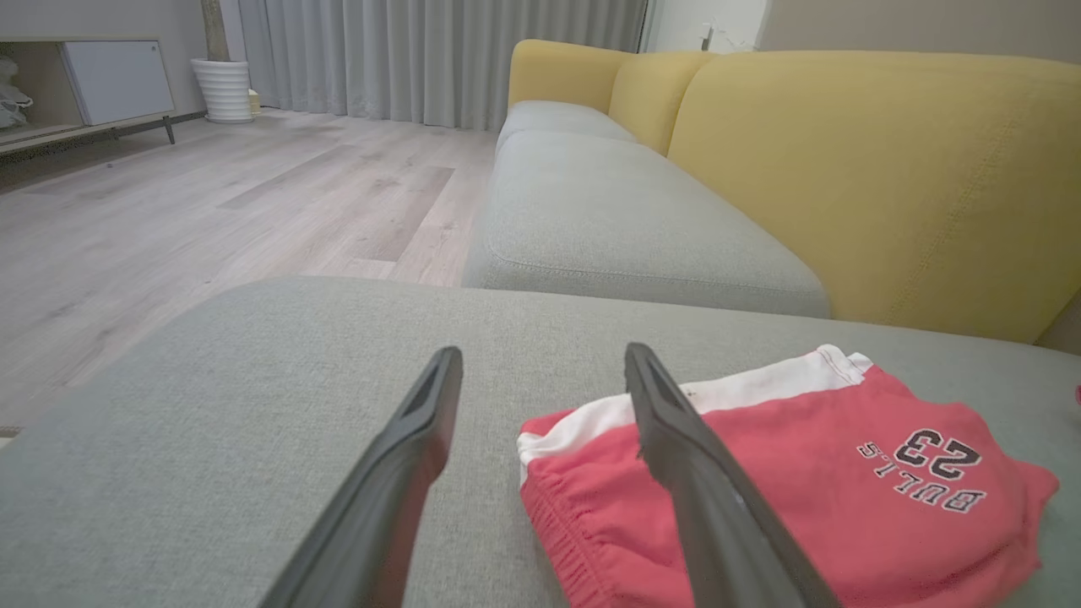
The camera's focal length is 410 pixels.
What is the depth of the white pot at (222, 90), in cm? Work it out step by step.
Physical size ≈ 27.2 cm
Edge pixels: (203, 92), (247, 88)
Size in pixels = √((247 - 203)² + (92 - 88)²) = 44 px
Distance = focal length × physical size / size in pixels = 410 × 27.2 / 44 = 253.5 cm
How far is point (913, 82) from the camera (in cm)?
57.8
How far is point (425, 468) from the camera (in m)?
0.077
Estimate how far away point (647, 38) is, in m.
2.927
